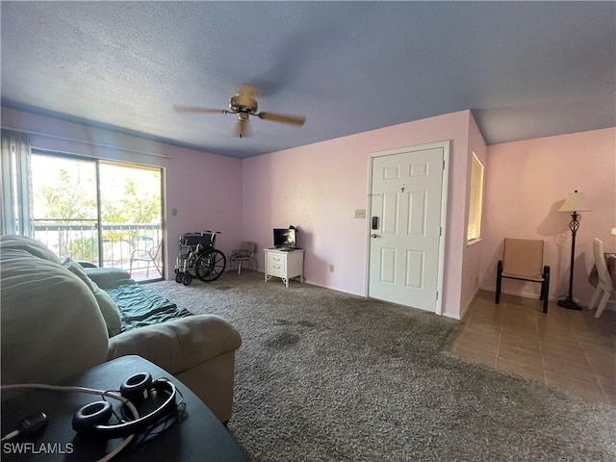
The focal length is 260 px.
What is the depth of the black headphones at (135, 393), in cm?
58.6
